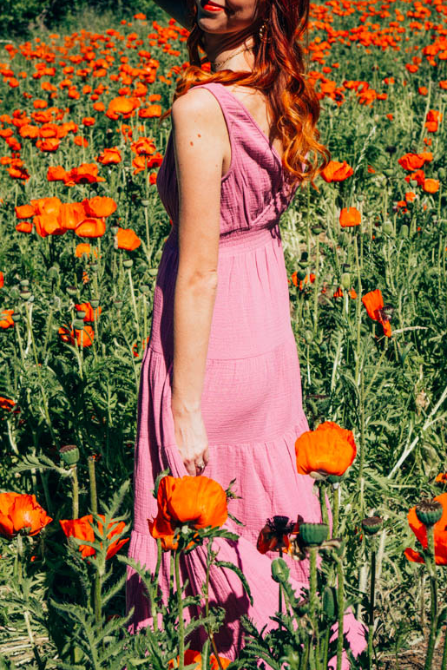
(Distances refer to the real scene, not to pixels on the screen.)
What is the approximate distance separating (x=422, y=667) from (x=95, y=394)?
1137 millimetres

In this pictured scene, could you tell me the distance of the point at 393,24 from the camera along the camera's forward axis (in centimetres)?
666

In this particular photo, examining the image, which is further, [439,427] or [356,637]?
[439,427]

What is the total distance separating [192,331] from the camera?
1433 millimetres

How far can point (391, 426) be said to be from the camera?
2.18m

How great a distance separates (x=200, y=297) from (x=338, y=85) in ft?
17.2

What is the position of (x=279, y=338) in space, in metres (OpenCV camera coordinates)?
(0.12, 0.01, 1.64)

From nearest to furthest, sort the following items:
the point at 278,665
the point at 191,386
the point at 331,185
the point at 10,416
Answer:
1. the point at 278,665
2. the point at 191,386
3. the point at 10,416
4. the point at 331,185

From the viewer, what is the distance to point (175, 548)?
1.16 meters

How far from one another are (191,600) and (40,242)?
8.34 feet

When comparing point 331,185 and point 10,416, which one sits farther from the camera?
point 331,185

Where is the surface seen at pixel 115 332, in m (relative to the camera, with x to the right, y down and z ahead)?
(-0.34, -0.01, 2.43)

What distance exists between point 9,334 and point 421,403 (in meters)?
1.47

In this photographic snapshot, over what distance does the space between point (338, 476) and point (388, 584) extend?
1.18m

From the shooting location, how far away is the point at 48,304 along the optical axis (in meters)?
2.67

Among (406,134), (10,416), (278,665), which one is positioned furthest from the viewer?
(406,134)

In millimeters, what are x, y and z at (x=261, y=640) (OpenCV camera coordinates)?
(64, 518, 1336)

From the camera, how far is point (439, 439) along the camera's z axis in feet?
8.23

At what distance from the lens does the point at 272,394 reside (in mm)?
1639

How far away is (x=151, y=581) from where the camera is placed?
1443 mm

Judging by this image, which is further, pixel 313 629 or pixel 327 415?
pixel 327 415

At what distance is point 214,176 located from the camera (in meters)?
1.35

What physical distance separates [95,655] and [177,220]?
2.54 feet
